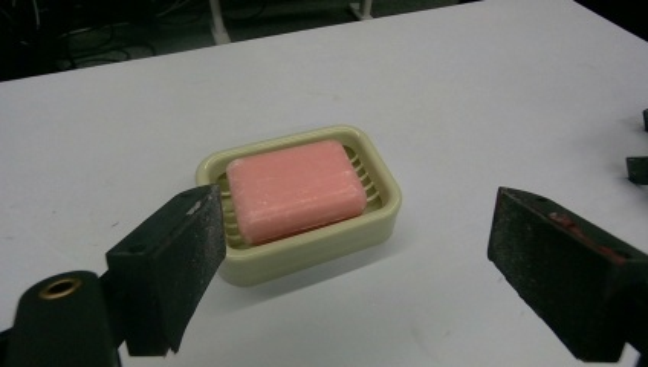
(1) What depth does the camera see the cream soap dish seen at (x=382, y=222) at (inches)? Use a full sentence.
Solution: The estimated depth of the cream soap dish seen at (x=382, y=222) from the camera is 8.1 inches.
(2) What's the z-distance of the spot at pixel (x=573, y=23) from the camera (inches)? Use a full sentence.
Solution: Measured from the camera, the spot at pixel (x=573, y=23) is 17.1 inches away.
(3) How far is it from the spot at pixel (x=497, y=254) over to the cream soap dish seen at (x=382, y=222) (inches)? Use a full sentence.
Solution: The spot at pixel (x=497, y=254) and the cream soap dish seen at (x=382, y=222) are 4.5 inches apart.
